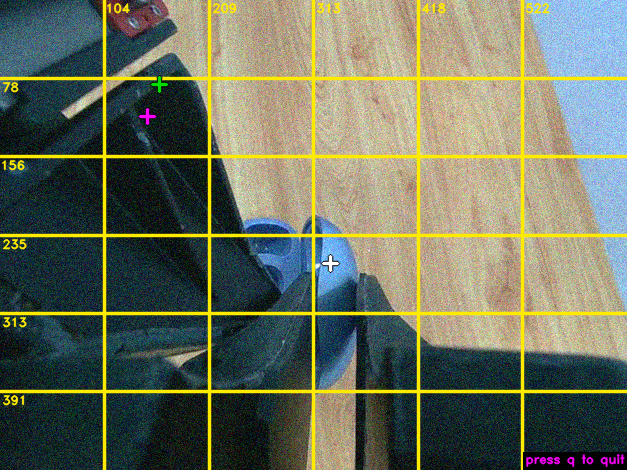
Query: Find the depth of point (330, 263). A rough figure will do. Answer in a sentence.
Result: That's 6 inches.
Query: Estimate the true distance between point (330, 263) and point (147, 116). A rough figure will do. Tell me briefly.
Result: Estimated: 3 inches.
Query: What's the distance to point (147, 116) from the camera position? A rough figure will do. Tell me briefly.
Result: Estimated at 4 inches.
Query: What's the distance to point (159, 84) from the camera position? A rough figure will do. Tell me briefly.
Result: Somewhere near 4 inches.
